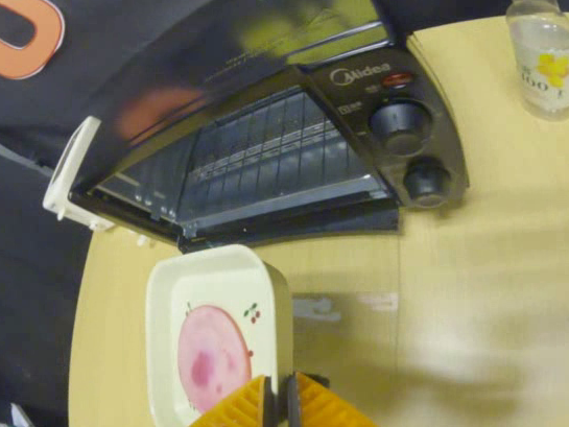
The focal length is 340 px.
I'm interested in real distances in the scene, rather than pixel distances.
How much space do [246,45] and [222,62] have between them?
0.02 metres

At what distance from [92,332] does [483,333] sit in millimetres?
650

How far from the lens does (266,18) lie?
0.21 meters

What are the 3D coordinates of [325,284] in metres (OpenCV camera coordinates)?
(0.040, 0.078, 0.322)

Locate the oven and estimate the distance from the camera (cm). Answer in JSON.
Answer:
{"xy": [273, 157], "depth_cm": 38.4}

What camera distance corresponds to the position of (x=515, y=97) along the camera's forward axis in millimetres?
288

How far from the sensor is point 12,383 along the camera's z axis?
2.286 feet

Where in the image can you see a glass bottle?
(542,43)

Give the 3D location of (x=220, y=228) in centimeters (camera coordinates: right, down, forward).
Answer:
(-7.4, 1.9, 38.9)

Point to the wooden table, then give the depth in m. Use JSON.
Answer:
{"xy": [544, 282], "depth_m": 0.205}

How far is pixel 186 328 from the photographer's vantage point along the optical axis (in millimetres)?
200

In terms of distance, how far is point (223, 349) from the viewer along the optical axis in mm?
174

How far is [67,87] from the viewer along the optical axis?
62.9cm

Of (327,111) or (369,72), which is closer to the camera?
(369,72)

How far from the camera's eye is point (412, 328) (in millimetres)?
253

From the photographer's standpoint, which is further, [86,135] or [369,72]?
[86,135]

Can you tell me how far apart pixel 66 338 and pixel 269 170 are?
1.06 metres

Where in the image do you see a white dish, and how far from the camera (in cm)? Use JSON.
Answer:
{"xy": [219, 297], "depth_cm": 19.5}

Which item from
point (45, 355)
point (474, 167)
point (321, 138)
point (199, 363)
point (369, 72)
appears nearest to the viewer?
point (369, 72)

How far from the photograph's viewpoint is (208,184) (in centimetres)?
41.5

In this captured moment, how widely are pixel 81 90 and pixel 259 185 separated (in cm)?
60.9
